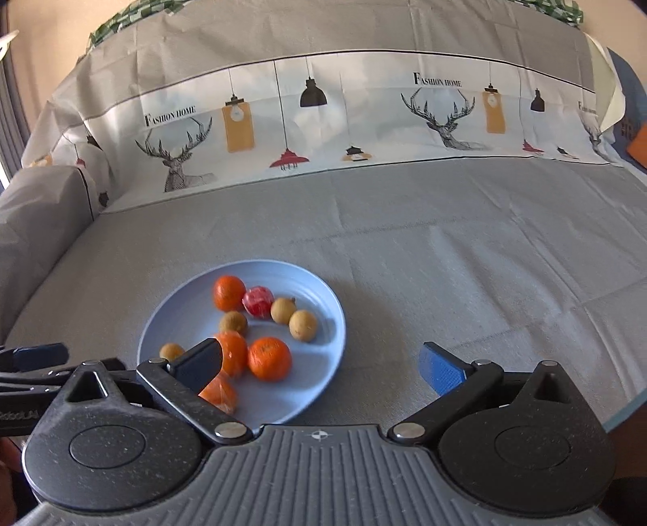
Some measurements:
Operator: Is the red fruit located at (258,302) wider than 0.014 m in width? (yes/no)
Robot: Yes.
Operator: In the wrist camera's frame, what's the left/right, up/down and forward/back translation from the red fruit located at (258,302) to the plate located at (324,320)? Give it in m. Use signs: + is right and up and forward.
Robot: (0.063, -0.017, -0.002)
